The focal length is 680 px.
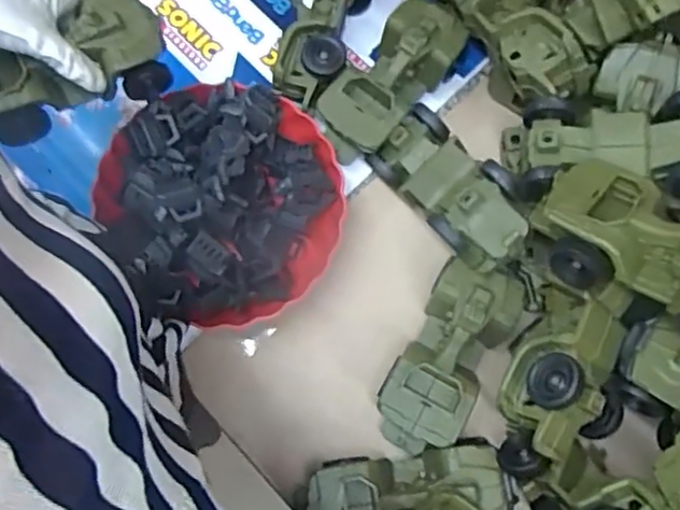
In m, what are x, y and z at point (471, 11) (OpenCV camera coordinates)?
(0.126, -0.233, 0.646)

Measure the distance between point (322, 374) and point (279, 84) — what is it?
0.296 metres

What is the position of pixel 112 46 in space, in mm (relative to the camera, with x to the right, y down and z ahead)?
(-188, -172, 558)

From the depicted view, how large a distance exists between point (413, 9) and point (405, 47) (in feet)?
0.164

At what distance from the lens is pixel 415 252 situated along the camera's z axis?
0.693 meters

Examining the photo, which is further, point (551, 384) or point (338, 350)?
point (338, 350)

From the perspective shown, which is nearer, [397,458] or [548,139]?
[548,139]

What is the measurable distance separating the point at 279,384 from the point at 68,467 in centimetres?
45.2

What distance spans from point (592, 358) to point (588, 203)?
0.433 ft

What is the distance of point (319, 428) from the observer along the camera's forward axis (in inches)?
26.37

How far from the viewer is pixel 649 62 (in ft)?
1.890

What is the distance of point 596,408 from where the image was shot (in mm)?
536

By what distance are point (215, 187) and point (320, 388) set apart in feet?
0.742

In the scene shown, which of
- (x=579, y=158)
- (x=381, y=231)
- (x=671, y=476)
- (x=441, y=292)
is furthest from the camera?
(x=381, y=231)

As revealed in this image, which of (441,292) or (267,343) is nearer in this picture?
(441,292)

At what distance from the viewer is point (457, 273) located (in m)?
0.627

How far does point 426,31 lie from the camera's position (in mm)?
656

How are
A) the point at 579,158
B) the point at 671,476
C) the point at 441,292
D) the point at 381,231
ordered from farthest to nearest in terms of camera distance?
the point at 381,231 > the point at 441,292 > the point at 579,158 > the point at 671,476

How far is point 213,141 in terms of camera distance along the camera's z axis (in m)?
0.649

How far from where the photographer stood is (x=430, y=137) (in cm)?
65.9

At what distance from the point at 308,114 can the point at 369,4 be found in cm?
17.4

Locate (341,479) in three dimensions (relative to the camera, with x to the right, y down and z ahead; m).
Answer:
(0.001, 0.195, 0.586)

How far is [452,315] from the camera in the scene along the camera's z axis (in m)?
0.634
